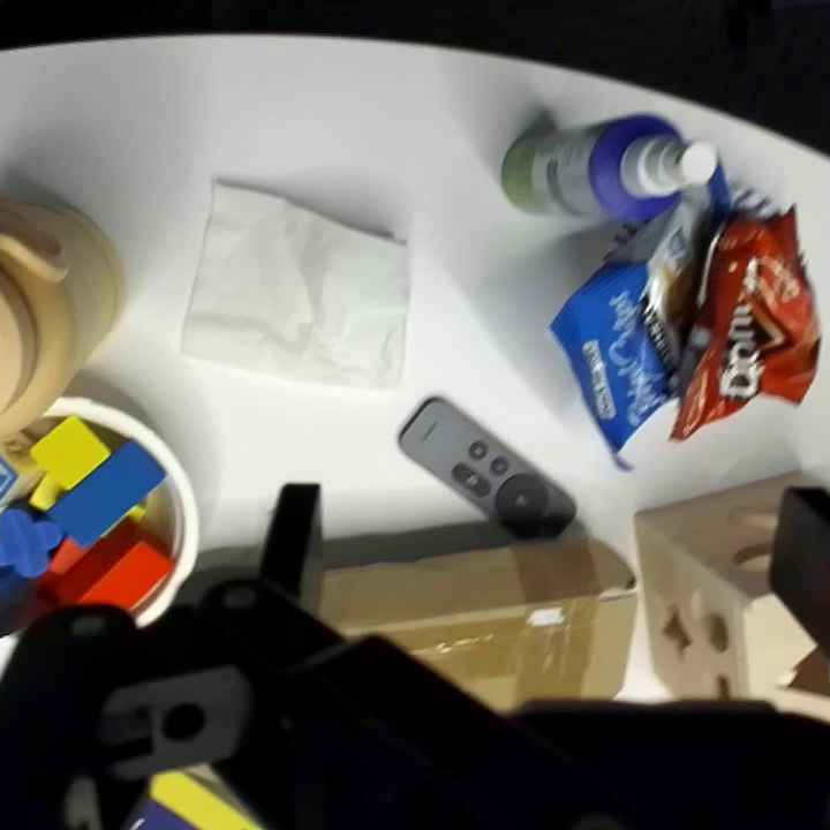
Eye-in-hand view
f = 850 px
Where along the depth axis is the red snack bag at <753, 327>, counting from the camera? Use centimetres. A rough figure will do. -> I'd estimate 51 centimetres.
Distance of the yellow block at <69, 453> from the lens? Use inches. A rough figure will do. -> The depth is 18 inches.
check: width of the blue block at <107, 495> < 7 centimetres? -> Yes.
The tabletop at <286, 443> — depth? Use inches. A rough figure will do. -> Approximately 22 inches.
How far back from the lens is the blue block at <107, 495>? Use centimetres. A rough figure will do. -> 46 centimetres or so.
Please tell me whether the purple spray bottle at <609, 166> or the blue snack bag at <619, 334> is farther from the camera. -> The blue snack bag is farther.
